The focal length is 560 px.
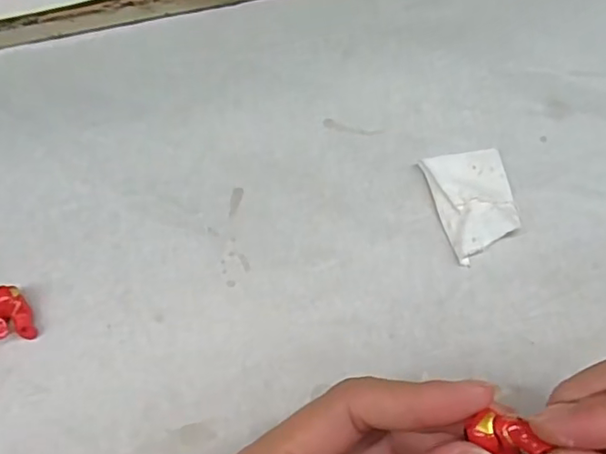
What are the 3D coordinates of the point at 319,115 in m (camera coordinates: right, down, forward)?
(0.008, -0.054, 0.272)

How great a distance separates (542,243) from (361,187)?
0.085 m

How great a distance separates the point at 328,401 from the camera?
163mm

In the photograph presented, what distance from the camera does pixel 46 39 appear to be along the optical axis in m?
0.283

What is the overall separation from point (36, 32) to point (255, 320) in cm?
18.1

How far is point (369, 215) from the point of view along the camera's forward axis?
252 mm

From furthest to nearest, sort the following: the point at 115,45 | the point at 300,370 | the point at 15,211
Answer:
the point at 115,45
the point at 15,211
the point at 300,370

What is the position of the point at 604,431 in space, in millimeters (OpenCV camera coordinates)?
(74, 50, 132)

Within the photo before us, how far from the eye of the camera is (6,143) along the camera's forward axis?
26.6 centimetres

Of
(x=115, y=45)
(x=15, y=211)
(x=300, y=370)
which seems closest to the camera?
(x=300, y=370)

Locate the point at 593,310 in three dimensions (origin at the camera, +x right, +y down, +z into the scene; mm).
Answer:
(122, 35, 227)

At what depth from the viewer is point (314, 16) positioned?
28.9 cm

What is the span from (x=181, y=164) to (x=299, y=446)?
149 millimetres

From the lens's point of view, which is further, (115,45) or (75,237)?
(115,45)

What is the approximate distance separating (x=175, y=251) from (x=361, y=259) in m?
0.080

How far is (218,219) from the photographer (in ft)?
0.820

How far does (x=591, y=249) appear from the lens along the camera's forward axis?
0.795 ft

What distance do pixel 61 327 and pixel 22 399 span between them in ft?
0.100

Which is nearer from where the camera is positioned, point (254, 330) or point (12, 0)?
point (254, 330)

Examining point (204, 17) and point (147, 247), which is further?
point (204, 17)

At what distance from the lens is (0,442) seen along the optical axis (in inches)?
8.62

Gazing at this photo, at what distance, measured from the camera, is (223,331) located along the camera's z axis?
232mm

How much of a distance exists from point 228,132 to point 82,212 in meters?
0.075
